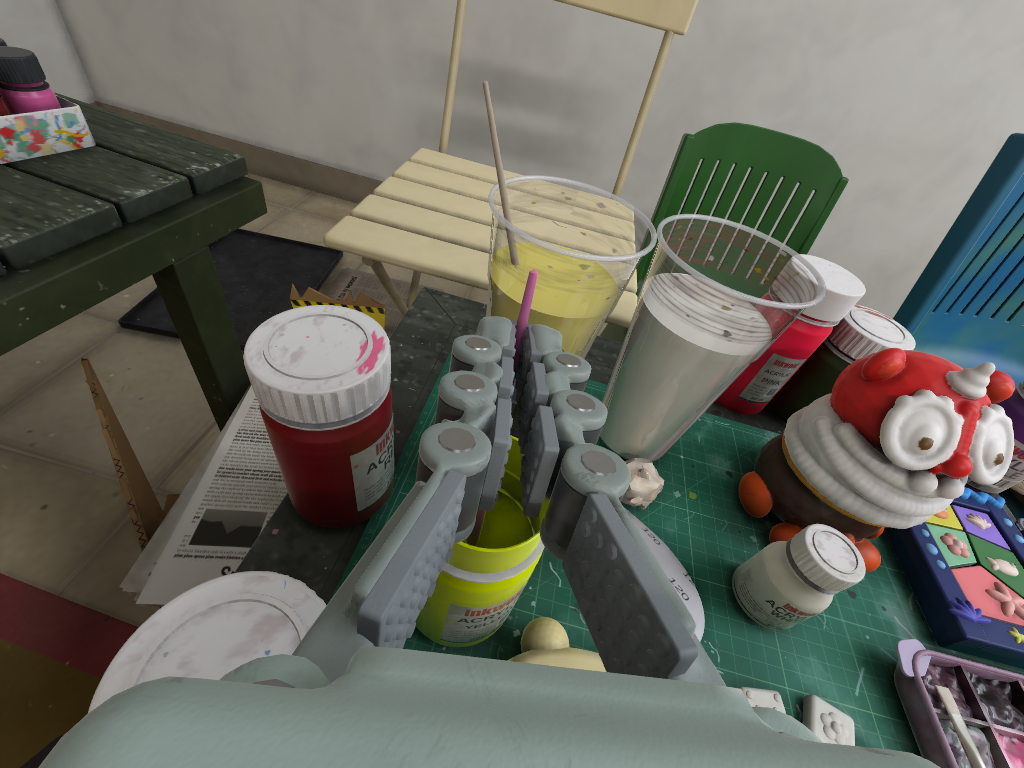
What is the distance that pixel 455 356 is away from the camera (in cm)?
13.1

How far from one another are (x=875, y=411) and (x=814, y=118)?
1147mm

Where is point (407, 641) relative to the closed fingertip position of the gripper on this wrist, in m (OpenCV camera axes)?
(-0.056, 0.139, 0.083)

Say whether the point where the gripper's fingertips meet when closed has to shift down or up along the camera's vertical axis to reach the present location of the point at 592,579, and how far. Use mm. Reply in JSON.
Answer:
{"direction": "down", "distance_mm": 41}

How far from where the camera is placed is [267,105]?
50.52 inches

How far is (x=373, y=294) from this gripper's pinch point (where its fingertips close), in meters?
1.029

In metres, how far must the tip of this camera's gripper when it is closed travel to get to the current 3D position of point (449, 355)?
0.249

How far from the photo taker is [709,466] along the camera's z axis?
0.359m

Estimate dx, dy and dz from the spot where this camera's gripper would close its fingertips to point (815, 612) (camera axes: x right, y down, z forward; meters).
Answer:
(0.169, 0.132, 0.099)

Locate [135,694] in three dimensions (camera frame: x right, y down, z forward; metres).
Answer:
(-0.030, 0.025, 0.035)

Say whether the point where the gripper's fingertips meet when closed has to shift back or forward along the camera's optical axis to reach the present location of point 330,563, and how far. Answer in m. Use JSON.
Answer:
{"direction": "forward", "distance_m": 0.105}

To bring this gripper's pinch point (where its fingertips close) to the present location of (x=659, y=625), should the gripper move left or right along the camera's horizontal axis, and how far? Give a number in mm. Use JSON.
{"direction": "right", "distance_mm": 21}

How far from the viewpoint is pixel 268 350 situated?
0.195m

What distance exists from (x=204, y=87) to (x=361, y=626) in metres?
1.745

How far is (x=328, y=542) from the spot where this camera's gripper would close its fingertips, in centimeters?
18.6

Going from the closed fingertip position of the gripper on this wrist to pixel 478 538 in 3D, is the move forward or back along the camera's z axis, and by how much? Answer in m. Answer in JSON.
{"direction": "forward", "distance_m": 0.059}

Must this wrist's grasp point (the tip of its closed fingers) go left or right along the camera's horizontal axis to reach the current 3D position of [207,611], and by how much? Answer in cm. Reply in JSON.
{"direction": "left", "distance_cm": 9.4}

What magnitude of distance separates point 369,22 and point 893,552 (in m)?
1.430

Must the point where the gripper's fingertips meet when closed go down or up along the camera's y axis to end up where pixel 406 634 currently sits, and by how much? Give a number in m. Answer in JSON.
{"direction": "down", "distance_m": 0.047}

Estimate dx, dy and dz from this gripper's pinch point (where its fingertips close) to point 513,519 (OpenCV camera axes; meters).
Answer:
(0.000, 0.072, 0.073)
